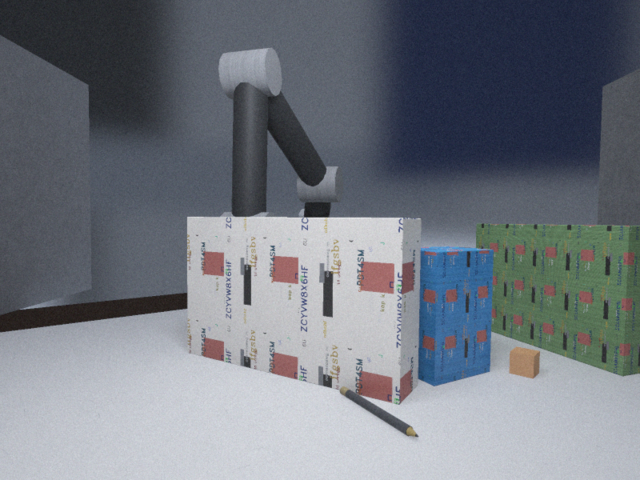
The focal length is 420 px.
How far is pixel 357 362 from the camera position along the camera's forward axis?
0.467 metres

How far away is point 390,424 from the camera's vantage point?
39.6cm

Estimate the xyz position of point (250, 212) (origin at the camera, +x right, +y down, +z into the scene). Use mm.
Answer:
(-116, -46, 702)

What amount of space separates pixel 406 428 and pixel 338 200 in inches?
22.94

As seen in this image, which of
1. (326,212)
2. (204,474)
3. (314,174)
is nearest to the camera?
(204,474)

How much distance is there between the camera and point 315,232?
48.9 cm

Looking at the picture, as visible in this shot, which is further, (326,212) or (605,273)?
(326,212)

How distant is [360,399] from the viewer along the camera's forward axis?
43.7 cm

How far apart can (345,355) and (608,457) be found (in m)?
0.250

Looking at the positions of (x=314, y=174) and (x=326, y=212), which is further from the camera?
(x=326, y=212)

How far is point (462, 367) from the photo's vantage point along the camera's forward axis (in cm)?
51.6

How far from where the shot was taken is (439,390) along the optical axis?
482mm

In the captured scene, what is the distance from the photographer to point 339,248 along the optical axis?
0.473 metres

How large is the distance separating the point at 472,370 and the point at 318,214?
52.2 cm

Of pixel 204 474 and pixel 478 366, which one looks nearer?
pixel 204 474

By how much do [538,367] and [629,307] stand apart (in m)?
0.136

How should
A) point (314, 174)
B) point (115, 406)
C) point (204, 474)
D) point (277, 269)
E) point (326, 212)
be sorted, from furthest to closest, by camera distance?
point (326, 212) > point (314, 174) > point (277, 269) > point (115, 406) > point (204, 474)

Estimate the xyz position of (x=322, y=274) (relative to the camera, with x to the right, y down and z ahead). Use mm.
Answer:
(3, 40, 486)

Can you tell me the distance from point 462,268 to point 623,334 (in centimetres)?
22.9

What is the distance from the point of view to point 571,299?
597mm

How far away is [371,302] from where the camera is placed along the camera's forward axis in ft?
1.493

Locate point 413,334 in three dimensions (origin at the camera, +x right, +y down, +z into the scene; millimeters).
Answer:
(105, 106, 474)

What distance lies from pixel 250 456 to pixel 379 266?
0.218m
